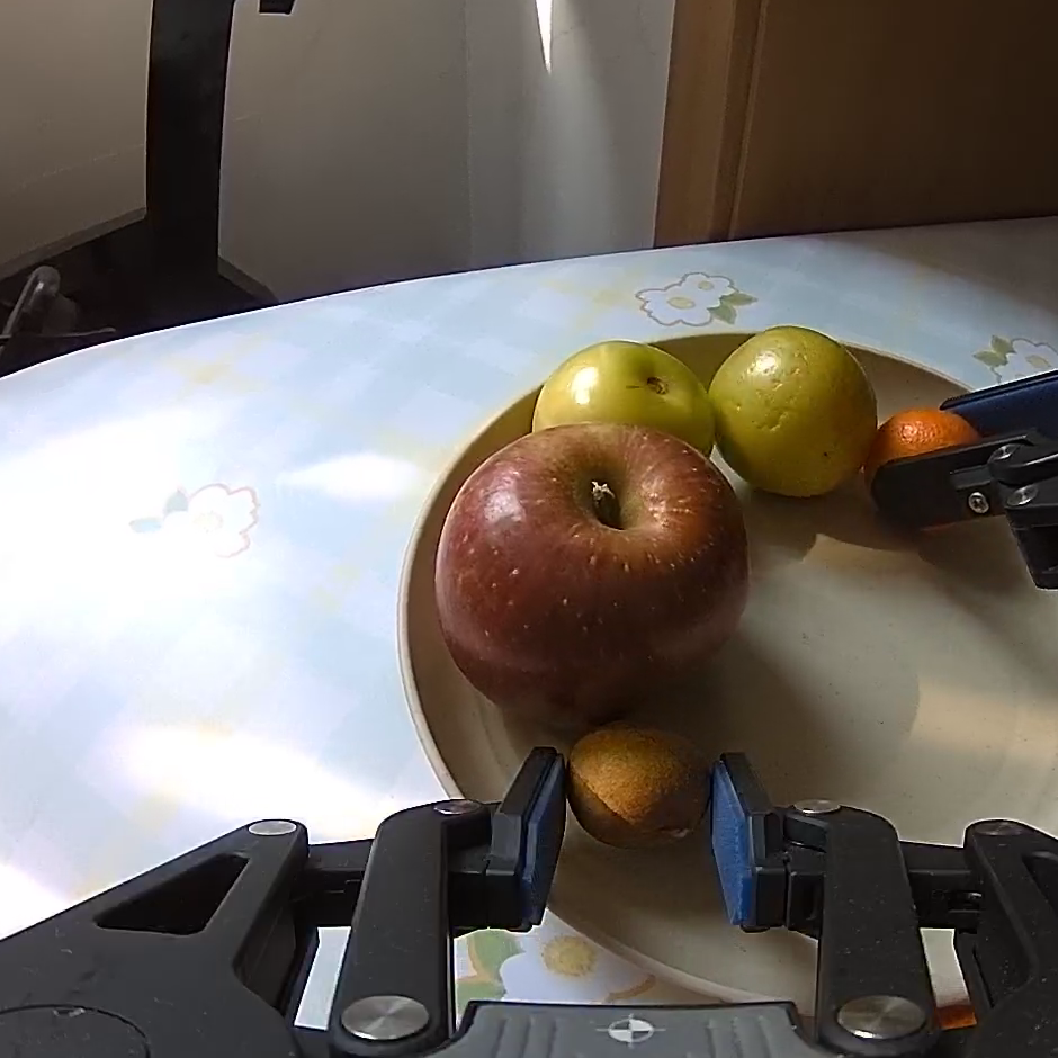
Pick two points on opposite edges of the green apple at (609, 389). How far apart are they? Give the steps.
True size ≈ 4.4 cm
Endpoints: (546, 380), (713, 406)
Size in pixels = sqrt((713 - 546)^2 + (406 - 380)^2) = 169 px
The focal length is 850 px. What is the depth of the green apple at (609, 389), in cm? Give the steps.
Depth = focal length * true size / size in pixels = 850 * 4.4 / 169 = 22.1 cm
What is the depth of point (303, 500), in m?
0.238
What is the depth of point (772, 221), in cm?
38.8
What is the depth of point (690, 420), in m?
0.210
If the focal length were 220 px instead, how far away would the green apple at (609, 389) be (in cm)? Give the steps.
Depth = focal length * true size / size in pixels = 220 * 4.4 / 169 = 5.7 cm
